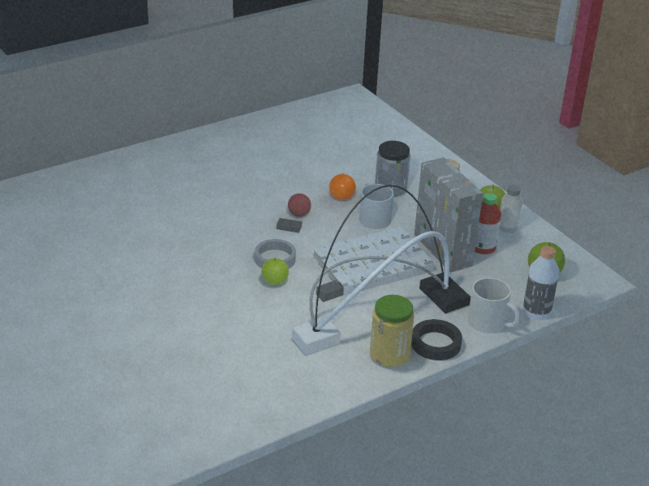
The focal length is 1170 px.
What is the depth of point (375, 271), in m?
2.398
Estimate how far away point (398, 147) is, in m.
2.891
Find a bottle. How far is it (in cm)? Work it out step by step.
Location: (511, 210)
Opposite edges: (510, 233), (512, 185)
Span in the image = √((512 - 510)² + (233 - 185)²) = 48 px
Actual span ≈ 12.0 cm
Distance = focal length · actual span / span in the image = 1170 · 12.0 / 48 = 292.5 cm
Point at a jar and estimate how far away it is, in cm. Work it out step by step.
Location: (392, 330)
Opposite edges: (389, 366), (395, 295)
Span in the image = √((395 - 389)² + (366 - 295)²) = 71 px
Actual span ≈ 14.8 cm
Distance = focal length · actual span / span in the image = 1170 · 14.8 / 71 = 243.9 cm
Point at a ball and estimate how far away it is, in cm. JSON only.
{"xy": [299, 205], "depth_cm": 280.3}
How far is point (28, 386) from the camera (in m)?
2.316
